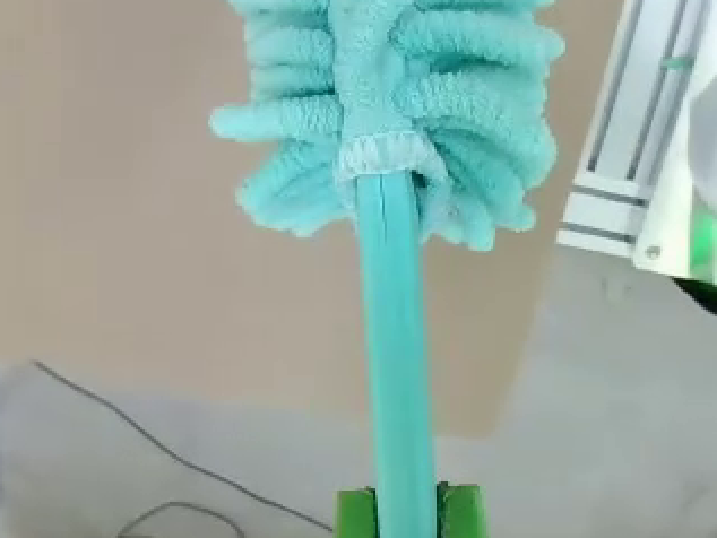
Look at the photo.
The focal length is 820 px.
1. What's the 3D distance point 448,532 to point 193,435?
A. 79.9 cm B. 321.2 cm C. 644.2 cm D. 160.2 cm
D
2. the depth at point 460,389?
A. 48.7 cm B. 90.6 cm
A
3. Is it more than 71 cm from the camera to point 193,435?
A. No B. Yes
B
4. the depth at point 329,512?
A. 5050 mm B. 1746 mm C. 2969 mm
B
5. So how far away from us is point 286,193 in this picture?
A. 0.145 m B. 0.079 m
A
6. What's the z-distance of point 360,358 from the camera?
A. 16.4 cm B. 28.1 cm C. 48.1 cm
C
